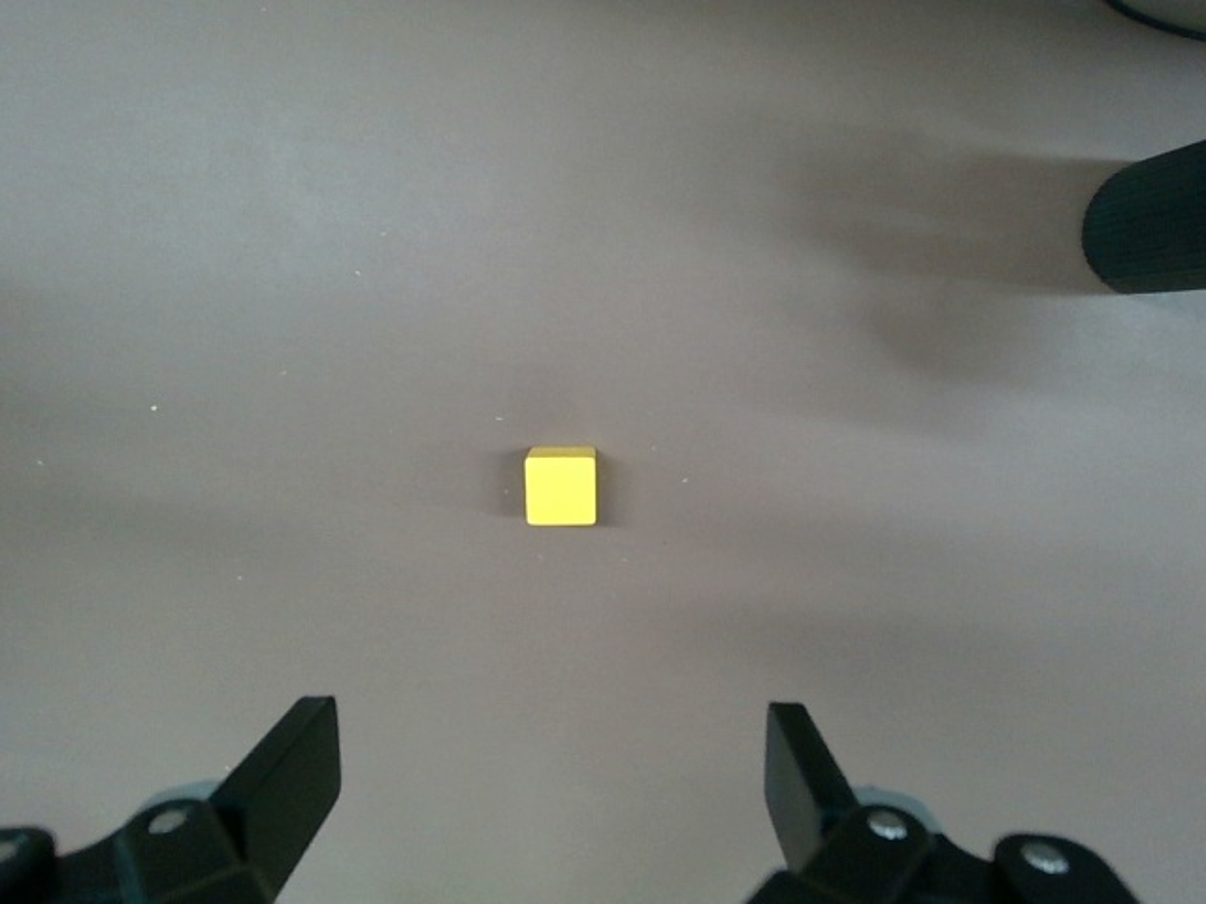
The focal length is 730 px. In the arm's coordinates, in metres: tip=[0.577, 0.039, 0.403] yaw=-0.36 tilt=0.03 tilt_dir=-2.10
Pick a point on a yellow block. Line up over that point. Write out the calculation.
Yellow block: at (558, 471)
Spot straight below the gripper: (589, 468)
Gap right in the picture ≈ -0.022 m
Gap up in the picture ≈ -0.002 m
Picture right, in the arm's axes = (cos(yaw), sin(yaw)) = (cos(-0.36), sin(-0.36)) = (0.936, -0.352)
Picture up, in the arm's axes = (-sin(yaw), cos(yaw)) = (0.352, 0.936)
Move = gap right × picture right + gap up × picture up = -0.022 × (0.936, -0.352) + (-0.002) × (0.352, 0.936) = (-0.021, 0.006) m
Goal = tip + move = (0.577, 0.039) + (-0.021, 0.006) = (0.556, 0.045) m
Length of the move = √((-0.021)² + 0.006²) = 0.022 m
Already lined up (within 0.02 m)? 0.022 ≥ 0.02, so no
